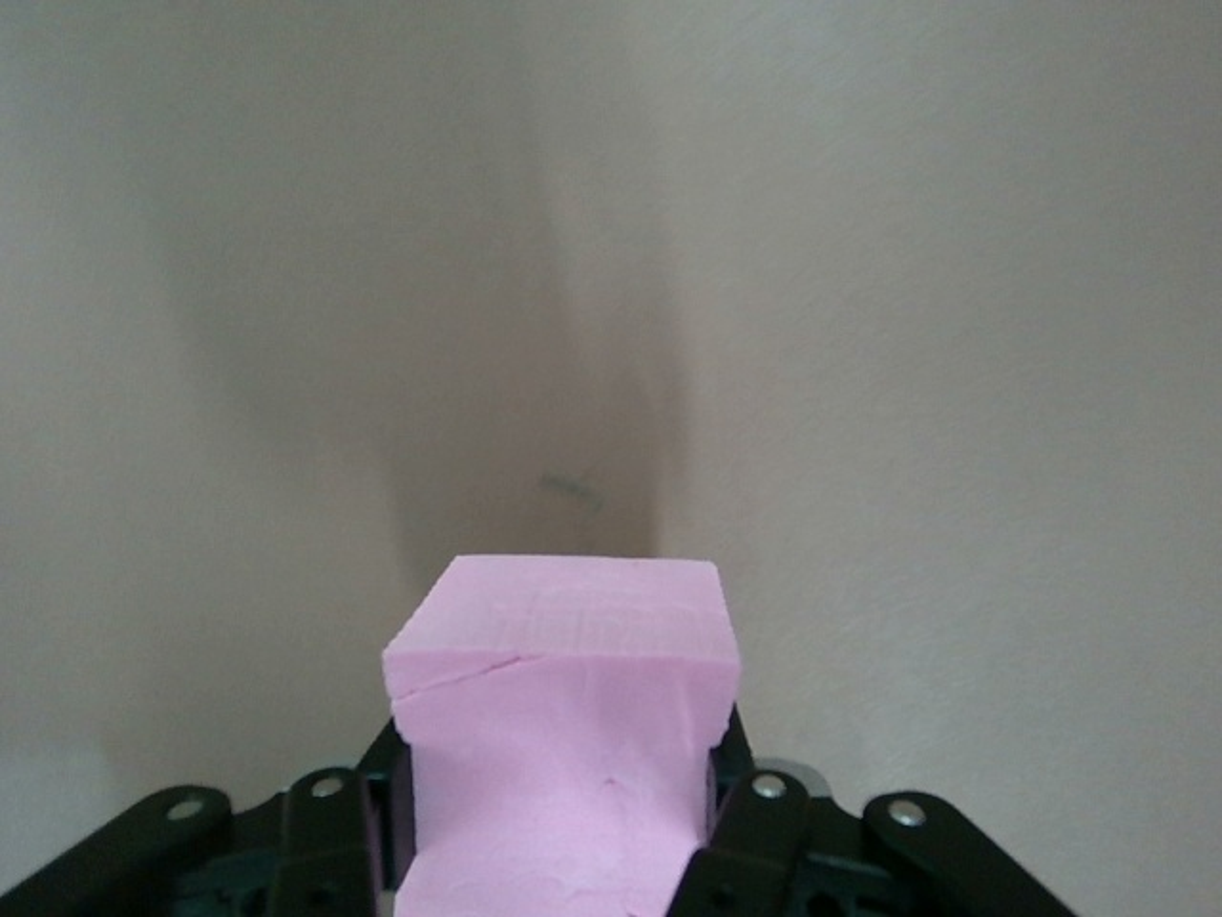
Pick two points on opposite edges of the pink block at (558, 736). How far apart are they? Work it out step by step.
Actual span ≈ 5.7 cm
Edge pixels: (403, 736), (720, 736)
Span in the image = 720 - 403 = 317 px
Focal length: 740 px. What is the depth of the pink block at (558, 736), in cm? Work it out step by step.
Distance = focal length × actual span / span in the image = 740 × 5.7 / 317 = 13.3 cm
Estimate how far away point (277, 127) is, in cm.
21.2
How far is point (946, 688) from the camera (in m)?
0.226
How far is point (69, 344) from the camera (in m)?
0.228
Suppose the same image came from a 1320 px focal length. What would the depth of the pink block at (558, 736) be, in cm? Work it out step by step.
Distance = focal length × actual span / span in the image = 1320 × 5.7 / 317 = 23.7 cm
